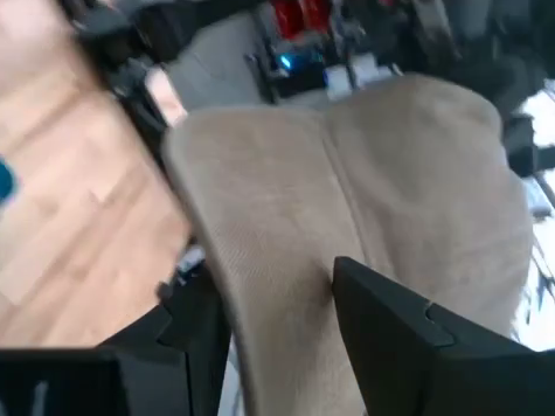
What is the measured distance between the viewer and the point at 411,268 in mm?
134

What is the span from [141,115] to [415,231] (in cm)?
60.3

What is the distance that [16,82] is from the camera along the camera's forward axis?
1.462 ft

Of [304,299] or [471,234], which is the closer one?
[304,299]

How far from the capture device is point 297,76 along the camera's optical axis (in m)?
4.055

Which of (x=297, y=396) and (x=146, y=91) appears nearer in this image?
(x=297, y=396)

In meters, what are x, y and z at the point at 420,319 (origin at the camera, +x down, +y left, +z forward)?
(0.020, -0.025, 0.069)

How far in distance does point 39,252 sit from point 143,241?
19.4 cm

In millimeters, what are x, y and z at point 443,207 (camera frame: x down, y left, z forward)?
(0, -62, 146)

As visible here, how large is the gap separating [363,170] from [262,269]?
6.1 centimetres

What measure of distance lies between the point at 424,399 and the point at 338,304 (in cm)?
3.9

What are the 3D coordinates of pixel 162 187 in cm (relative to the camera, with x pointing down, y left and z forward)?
(-3.9, 21.7, 70.2)

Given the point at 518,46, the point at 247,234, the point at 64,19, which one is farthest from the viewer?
the point at 64,19

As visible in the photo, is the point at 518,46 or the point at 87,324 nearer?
the point at 518,46

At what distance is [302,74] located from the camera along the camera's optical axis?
4.044 metres

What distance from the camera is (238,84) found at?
11.804 feet

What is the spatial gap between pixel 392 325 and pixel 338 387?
48 mm

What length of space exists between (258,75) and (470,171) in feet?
13.886

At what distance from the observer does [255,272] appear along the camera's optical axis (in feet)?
0.325

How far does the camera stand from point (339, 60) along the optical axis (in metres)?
3.918

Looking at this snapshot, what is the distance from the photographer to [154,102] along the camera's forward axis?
2.276 ft

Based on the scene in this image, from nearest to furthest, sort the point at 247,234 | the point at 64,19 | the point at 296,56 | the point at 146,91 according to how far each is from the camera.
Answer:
the point at 247,234
the point at 64,19
the point at 146,91
the point at 296,56

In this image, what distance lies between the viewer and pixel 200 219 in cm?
9.3
